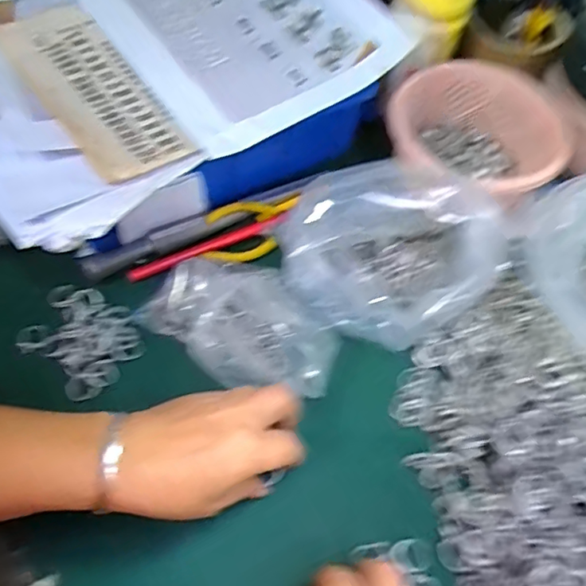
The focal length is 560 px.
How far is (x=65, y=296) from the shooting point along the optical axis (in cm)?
44.9

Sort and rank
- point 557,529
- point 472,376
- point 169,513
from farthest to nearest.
1. point 472,376
2. point 557,529
3. point 169,513

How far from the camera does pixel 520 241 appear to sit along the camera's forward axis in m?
0.396

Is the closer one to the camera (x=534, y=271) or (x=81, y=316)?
(x=534, y=271)

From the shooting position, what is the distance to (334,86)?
1.515ft

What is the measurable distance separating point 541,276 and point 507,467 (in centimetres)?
13.3

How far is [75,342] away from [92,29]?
0.284 metres

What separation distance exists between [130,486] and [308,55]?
1.228 feet

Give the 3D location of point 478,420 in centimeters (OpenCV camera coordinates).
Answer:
(13.5, 9.3, 40.4)

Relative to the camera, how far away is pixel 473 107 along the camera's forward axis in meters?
0.533

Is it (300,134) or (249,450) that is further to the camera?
(300,134)

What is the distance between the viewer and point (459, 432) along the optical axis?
0.404 meters

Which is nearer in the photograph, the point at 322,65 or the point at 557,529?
the point at 557,529

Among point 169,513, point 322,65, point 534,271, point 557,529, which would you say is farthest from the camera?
point 322,65

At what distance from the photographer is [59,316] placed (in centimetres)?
43.8

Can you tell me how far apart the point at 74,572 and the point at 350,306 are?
263 millimetres

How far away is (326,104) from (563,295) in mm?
234

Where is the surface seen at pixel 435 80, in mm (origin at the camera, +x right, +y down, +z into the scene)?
(132, -195, 512)

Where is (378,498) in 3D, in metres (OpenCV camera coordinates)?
(0.064, 0.153, 0.413)

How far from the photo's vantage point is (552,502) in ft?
1.174

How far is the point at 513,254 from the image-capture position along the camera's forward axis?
399 mm

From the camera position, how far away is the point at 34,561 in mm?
350

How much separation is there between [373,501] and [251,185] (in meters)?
0.282
